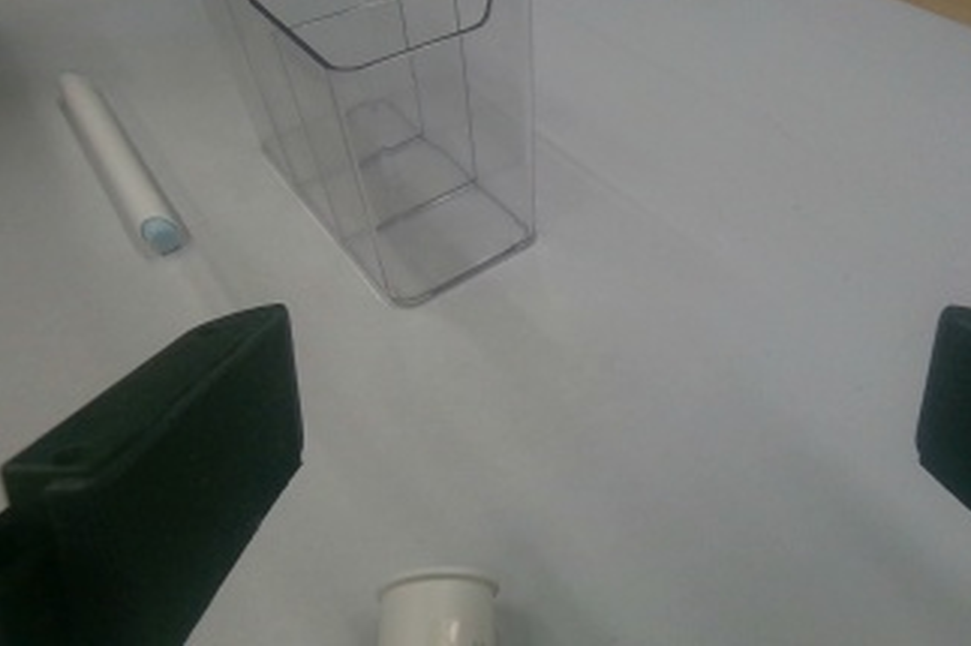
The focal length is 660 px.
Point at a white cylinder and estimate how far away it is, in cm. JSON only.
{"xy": [437, 599], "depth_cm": 13.2}
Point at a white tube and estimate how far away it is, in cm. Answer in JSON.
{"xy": [142, 202], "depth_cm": 24.2}
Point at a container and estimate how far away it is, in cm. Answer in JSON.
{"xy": [371, 13], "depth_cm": 19.3}
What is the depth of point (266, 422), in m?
0.07
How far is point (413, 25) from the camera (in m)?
0.20
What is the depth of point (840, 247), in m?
0.24
